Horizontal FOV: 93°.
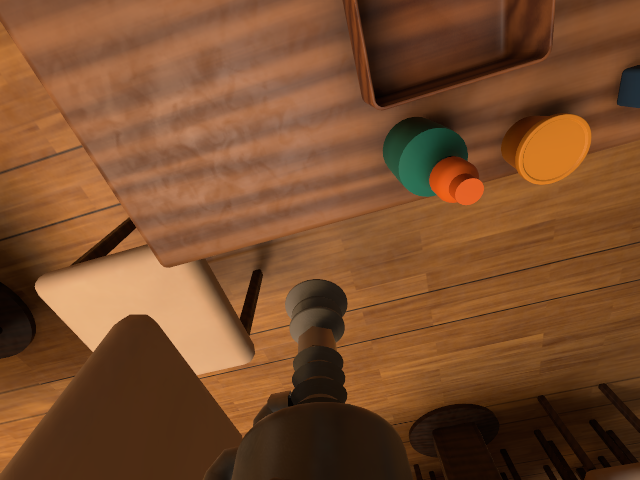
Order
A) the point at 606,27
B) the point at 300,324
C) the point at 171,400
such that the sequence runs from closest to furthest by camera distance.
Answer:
the point at 300,324 → the point at 606,27 → the point at 171,400

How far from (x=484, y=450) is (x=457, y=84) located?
2.457m

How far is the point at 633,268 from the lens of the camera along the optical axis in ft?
5.254

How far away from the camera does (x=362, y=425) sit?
62 mm

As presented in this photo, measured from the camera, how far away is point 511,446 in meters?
2.435

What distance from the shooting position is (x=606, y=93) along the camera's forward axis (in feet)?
1.441

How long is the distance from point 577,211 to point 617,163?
0.786ft

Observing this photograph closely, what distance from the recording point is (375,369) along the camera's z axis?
1.930 m

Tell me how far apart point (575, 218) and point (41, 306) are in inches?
106.92

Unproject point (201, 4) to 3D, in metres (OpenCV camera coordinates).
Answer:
(-0.146, -0.290, 0.375)

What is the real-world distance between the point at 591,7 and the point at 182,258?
2.296 ft

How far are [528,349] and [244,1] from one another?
226.1 centimetres

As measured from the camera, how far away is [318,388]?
0.082 metres

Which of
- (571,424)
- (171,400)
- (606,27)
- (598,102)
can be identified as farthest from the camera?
(571,424)

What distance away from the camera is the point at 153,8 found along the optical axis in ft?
1.233

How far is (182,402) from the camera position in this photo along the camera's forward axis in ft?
2.054

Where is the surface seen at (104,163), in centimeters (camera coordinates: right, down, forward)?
(-32.9, -11.7, 46.6)

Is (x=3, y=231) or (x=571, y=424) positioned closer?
(x=3, y=231)

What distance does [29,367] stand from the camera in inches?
71.83

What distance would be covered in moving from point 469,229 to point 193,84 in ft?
4.514

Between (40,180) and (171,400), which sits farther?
(40,180)

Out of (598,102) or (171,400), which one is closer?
(598,102)

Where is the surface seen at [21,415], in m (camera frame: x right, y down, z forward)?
(-2.002, 1.177, 2.047)
